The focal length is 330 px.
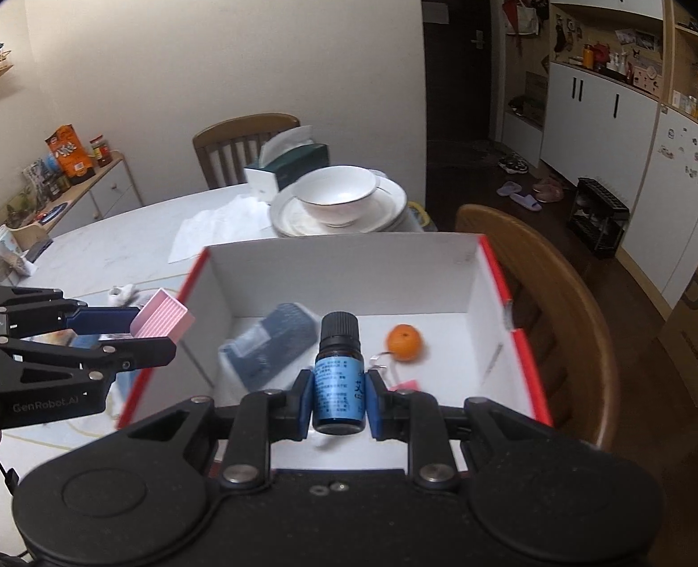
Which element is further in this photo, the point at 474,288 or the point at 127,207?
the point at 127,207

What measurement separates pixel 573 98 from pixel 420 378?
89.64 inches

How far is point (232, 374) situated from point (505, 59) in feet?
10.311

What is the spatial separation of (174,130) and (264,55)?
0.477 meters

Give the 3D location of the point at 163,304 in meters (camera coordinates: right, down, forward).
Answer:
(-0.126, 0.013, 0.203)

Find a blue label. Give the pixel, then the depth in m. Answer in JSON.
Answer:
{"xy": [339, 383], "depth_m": 0.131}

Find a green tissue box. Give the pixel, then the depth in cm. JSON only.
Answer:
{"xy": [294, 166], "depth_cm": 56.8}

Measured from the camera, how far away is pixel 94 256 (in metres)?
0.565

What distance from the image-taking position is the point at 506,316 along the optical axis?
23.2cm

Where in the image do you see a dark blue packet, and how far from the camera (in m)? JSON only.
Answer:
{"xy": [276, 343], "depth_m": 0.286}

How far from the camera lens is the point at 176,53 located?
92.6 centimetres

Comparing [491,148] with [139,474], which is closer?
[139,474]

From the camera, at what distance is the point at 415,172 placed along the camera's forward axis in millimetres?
1392

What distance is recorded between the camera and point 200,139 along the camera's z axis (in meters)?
1.141

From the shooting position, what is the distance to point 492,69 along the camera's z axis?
234.8 centimetres

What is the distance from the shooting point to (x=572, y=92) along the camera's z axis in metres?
1.539

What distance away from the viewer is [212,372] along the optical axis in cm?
31.8

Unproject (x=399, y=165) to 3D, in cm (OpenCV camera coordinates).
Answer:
(21.6, -50.8, 136.5)

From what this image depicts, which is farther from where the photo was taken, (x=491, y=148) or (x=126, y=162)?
(x=491, y=148)

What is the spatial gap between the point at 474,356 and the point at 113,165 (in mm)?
1457
